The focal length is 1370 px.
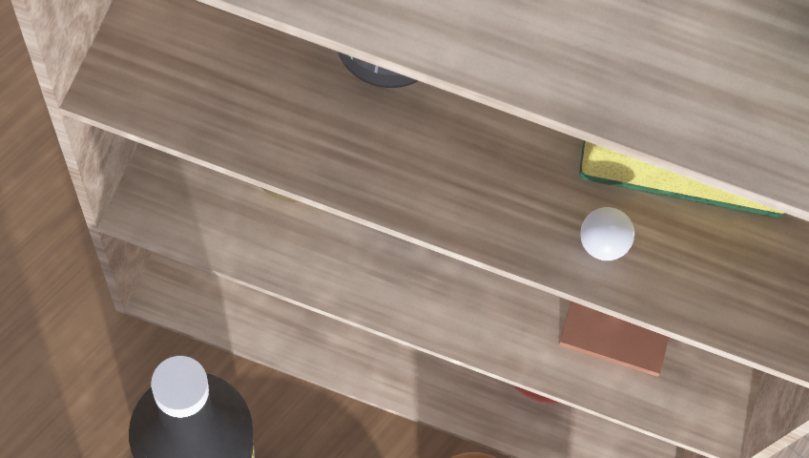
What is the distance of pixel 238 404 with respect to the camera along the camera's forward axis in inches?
33.14

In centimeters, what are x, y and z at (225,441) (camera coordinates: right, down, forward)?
(-10.7, 12.7, 81.8)

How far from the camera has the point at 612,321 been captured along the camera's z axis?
896 millimetres

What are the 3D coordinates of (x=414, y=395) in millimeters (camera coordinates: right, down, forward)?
(8, 128, 1052)

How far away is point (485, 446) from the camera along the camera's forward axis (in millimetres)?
1046

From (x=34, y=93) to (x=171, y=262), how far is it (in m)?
0.19

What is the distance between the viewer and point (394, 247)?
0.91 m

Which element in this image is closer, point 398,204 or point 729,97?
point 729,97

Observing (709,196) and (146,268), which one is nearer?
(709,196)

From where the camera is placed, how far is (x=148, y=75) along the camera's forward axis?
744 mm

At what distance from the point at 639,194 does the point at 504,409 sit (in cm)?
35.2

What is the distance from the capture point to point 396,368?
41.69 inches

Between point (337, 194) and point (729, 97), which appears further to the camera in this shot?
point (337, 194)

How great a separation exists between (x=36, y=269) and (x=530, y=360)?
0.41 m

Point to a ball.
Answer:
(607, 234)

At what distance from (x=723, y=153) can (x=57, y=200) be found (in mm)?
669

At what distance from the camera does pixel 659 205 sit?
743mm

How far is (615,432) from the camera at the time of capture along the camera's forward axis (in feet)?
3.46
